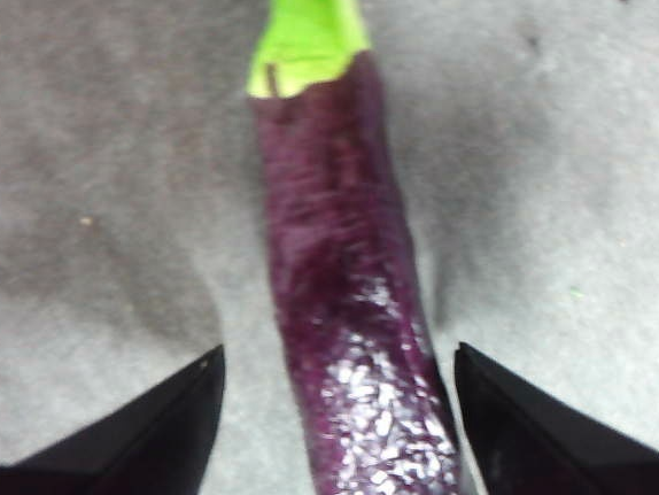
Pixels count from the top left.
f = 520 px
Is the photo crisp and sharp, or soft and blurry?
Soft and blurry

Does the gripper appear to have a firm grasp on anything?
No, its dark fingers are open on either side of the eggplant.

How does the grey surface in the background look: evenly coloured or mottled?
Mottled, with darker patches

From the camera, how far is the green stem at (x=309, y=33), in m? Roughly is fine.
0.10 meters

